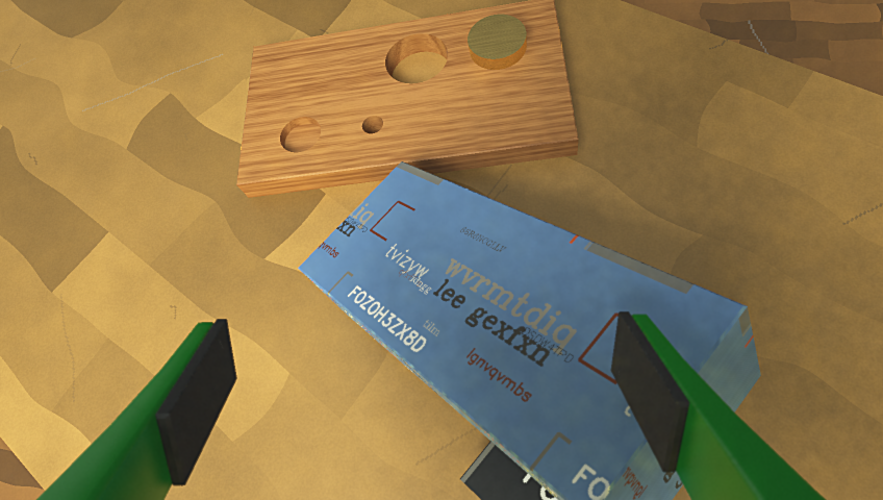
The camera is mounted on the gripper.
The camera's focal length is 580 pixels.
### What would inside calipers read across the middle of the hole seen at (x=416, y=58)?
~0.027 meters

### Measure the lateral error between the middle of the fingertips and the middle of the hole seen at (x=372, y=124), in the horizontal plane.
~0.121 meters

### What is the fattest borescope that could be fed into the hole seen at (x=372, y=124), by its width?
~0.009 meters

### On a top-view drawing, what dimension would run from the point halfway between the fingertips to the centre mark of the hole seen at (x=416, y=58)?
~0.149 meters

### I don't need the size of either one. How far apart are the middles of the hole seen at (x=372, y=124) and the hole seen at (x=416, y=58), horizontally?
~0.037 meters

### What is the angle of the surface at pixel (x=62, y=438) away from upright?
~90°

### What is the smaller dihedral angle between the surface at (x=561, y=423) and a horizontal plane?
~24°

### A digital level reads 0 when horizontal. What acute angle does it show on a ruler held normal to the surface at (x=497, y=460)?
~90°

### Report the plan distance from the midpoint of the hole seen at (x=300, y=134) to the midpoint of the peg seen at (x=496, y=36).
~0.089 meters

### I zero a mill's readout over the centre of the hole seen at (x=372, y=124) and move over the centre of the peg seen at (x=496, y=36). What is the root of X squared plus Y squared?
~0.061 meters

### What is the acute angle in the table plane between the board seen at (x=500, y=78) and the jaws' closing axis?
~1°

